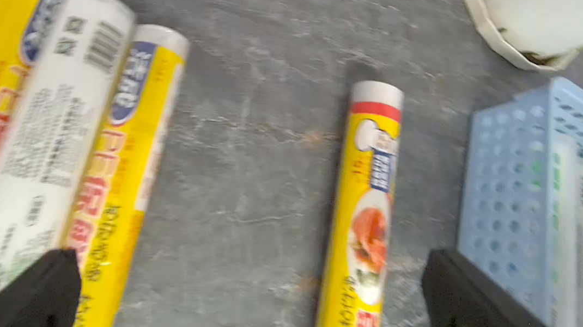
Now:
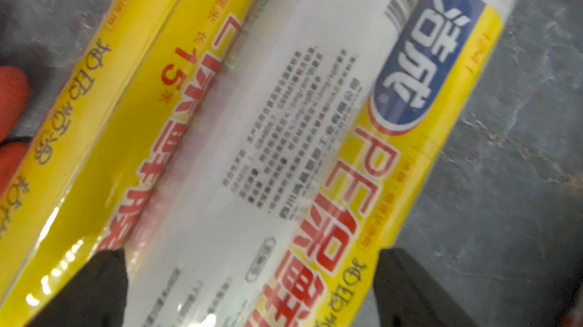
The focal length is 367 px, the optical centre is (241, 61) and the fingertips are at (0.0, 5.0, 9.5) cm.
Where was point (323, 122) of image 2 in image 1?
[59, 124]
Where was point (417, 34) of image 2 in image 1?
[125, 70]
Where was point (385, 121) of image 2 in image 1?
[114, 120]
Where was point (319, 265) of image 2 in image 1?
[87, 215]
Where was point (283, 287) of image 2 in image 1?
[69, 237]
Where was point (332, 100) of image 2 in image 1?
[62, 111]
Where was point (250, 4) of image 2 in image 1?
[18, 79]
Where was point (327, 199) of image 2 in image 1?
[89, 176]
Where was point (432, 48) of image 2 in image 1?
[133, 74]
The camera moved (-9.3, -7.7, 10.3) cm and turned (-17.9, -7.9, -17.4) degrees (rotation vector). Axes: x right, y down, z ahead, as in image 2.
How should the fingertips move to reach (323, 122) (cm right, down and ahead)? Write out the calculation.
Match in image 1: (59, 124)
Lens distortion: small
Without the rotation = (59, 124) rotated by (17.9, 7.9, 17.4) degrees = (123, -38)
Parallax in x = 123 − 323 = -200 px
Pixels from centre = 123 − 241 = -118 px
Depth = (focal length × move right − pixels from centre × move ahead) ÷ parallax = (367 × (-9.3) − (-118) × 10.3) ÷ (-200) = (-3413.1 − (-1215.4)) ÷ (-200) = -2197.7 ÷ (-200) = 11.0 cm
Right of the camera = (x − centre x) × depth ÷ focal length = (323 − 241) × 11.0 ÷ 367 = 2.5 cm
Down from the camera = (y − centre y) × depth ÷ focal length = (122 − 61) × 11.0 ÷ 367 = 1.8 cm
From the fingertips = (right, down, depth) − fingertips = (2.5, 1.8, 11.0) − (0.0, 5.0, 9.5) = (2.5, -3.2, 1.5) cm
Would closing now pinch that exact spot? no
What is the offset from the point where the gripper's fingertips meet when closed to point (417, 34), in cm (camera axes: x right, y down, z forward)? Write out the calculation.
Match in image 1: (125, 70)
Lens distortion: small
Without the rotation = (125, 70) rotated by (17.9, 7.9, 17.4) degrees = (194, -73)
Parallax in x = 194 − 417 = -223 px
Pixels from centre = 194 − 241 = -47 px
Depth = (focal length × move right − pixels from centre × move ahead) ÷ parallax = (367 × (-9.3) − (-47) × 10.3) ÷ (-223) = (-3413.1 − (-484.1)) ÷ (-223) = -2929 ÷ (-223) = 13.1 cm
Right of the camera = (x − centre x) × depth ÷ focal length = (417 − 241) × 13.1 ÷ 367 = 6.3 cm
Down from the camera = (y − centre y) × depth ÷ focal length = (34 − 61) × 13.1 ÷ 367 = -1.0 cm
From the fingertips = (right, down, depth) − fingertips = (6.3, -1.0, 13.1) − (0.0, 5.0, 9.5) = (6.3, -6.0, 3.6) cm
Would closing now pinch that exact spot? no
